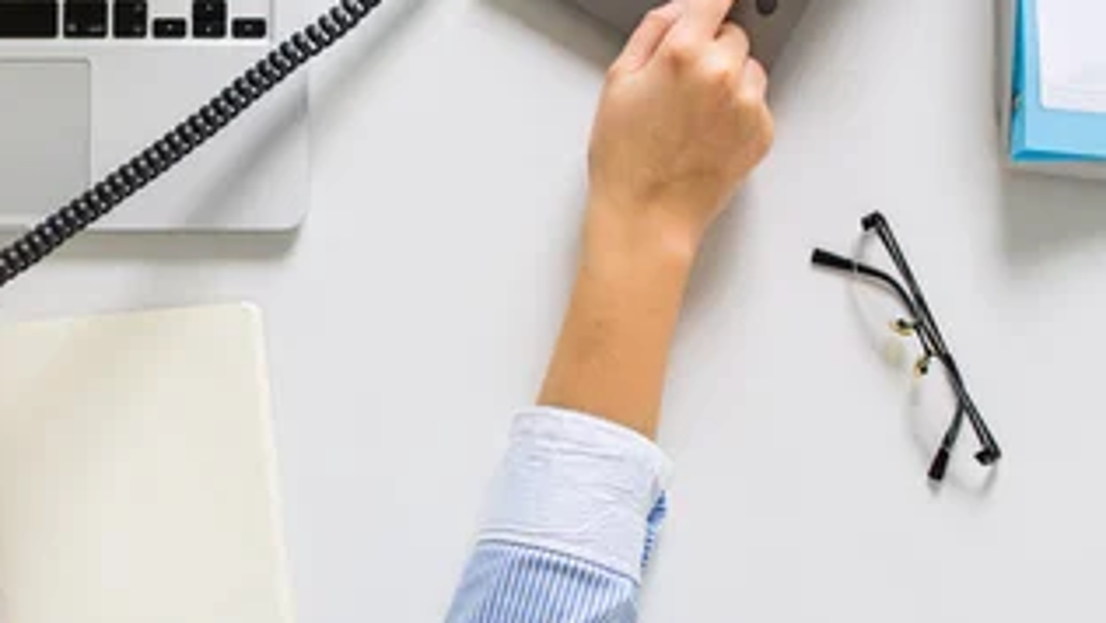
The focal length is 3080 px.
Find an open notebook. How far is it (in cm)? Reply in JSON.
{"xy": [64, 561], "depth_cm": 142.2}
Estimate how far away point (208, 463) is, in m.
1.426
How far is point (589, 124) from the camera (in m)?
1.445
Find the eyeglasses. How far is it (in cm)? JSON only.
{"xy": [922, 337], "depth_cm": 141.8}
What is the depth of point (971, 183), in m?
1.432
